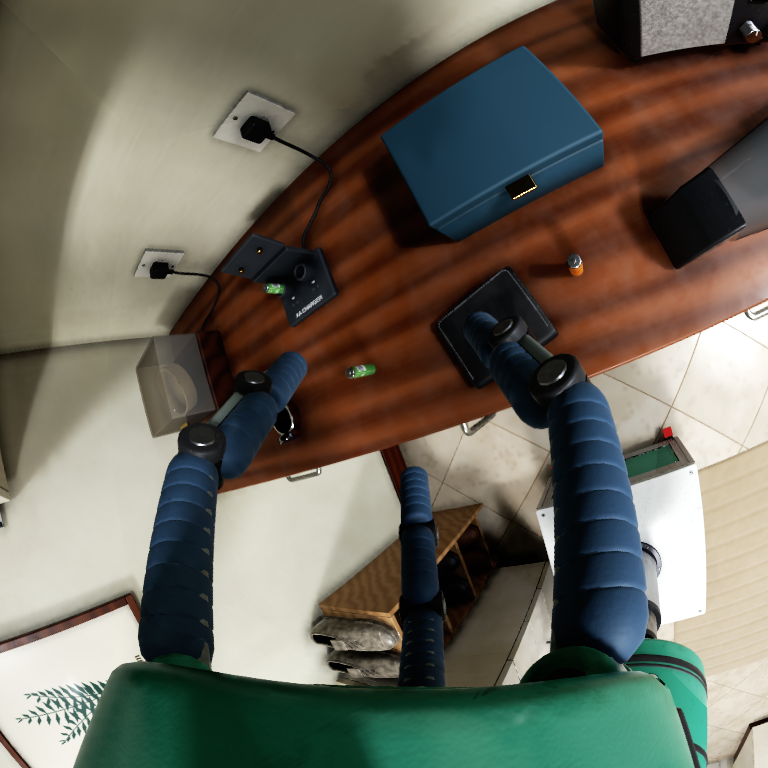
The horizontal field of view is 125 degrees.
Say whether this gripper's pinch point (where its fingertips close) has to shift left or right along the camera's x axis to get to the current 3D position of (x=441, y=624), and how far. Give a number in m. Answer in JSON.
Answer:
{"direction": "right", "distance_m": 0.017}

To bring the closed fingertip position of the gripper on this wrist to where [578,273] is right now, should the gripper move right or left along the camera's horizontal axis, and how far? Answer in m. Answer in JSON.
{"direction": "right", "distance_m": 0.189}

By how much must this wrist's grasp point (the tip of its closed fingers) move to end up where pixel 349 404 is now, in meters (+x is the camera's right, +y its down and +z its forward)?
(-0.056, 0.020, 0.346)

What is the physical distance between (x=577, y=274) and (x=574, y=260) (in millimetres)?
39

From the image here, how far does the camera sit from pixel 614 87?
0.779 feet

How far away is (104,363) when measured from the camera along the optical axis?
703 millimetres

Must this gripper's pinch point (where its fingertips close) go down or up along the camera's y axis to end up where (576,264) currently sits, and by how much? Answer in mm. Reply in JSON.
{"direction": "up", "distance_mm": 119}

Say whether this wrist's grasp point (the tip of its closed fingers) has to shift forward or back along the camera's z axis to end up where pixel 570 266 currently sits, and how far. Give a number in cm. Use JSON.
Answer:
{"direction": "forward", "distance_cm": 11.4}

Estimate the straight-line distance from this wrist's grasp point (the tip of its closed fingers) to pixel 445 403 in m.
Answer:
0.270

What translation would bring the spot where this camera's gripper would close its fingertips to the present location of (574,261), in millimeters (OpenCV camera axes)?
(169, -122, 109)

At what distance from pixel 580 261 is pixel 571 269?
15 mm

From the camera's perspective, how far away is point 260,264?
472mm

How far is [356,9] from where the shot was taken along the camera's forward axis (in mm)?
235

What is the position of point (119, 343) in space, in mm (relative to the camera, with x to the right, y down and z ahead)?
(-705, -108, 750)

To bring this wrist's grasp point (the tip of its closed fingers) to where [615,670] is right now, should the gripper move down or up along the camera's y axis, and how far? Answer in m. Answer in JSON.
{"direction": "down", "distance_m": 0.025}

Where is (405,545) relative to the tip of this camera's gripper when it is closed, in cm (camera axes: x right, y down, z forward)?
(0.4, 6.3, -2.1)

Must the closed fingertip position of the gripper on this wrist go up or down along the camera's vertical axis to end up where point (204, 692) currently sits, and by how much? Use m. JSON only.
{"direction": "down", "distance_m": 0.017}

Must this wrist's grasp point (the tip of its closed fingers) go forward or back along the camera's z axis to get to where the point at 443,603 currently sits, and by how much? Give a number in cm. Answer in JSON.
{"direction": "back", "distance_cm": 4.4}

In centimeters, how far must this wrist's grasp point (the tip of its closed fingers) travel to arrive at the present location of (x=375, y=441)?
33.7
